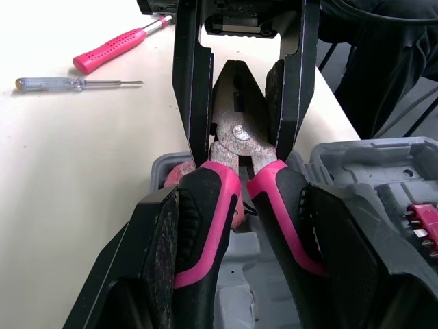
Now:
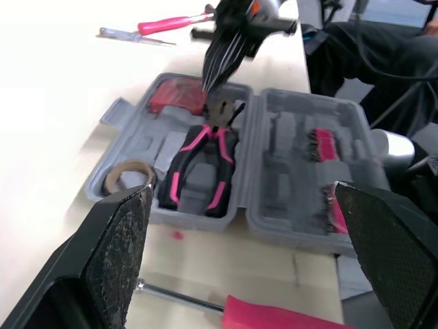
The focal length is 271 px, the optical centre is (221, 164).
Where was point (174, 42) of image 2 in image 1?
[139, 79]
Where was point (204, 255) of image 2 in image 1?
out of view
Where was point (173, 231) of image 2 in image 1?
out of view
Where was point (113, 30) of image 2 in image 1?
[40, 79]
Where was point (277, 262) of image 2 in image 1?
out of view
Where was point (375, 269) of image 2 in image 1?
on the gripper
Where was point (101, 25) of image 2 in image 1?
[15, 69]
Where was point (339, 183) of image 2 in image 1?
on the gripper
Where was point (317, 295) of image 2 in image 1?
out of view
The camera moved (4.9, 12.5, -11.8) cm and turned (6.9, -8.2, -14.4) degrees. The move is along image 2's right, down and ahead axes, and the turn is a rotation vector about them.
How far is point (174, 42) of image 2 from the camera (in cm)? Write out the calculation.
In image 1: (139, 79)
Lens distortion: small
Without the rotation = (139, 79) rotated by (-6.9, 8.2, 14.4) degrees = (200, 103)
Shift in y = 103 - 42 = 61 px
Pixels from centre = 103 - 164 = -61 px
Depth = (focal length * move down - pixels from centre * move ahead) / shift = (271 * 12.5 - (-61) * (-11.8)) / 61 = (3387.5 - 719.8) / 61 = 2667.7 / 61 = 43.7 cm
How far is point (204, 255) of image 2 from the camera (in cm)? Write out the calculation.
In image 1: out of view, so can't triangulate
Depth ~ 19.4 cm
